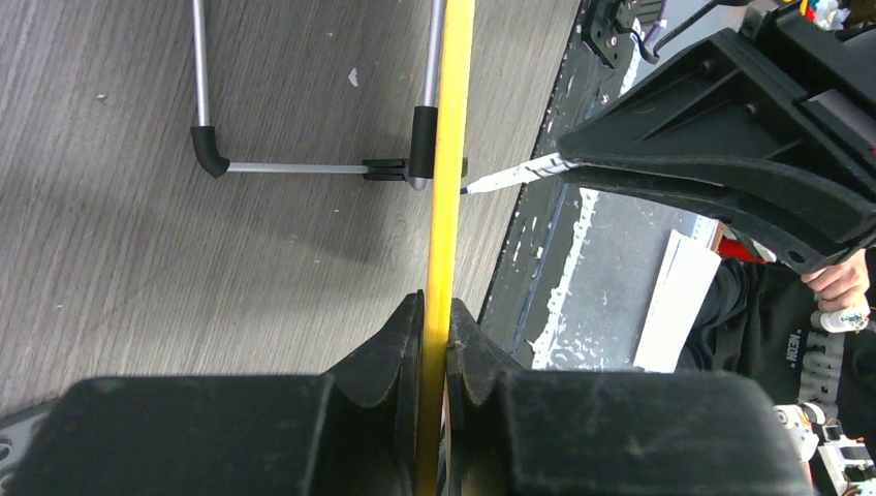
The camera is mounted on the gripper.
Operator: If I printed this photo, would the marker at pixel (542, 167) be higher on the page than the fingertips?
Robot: Yes.
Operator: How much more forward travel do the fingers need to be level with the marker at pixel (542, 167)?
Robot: Projected onto the approach axis, the distance from the fingertips to the marker at pixel (542, 167) comes to 9.3cm.
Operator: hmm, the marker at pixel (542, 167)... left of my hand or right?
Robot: Relative to the end effector, the marker at pixel (542, 167) falls on the right.
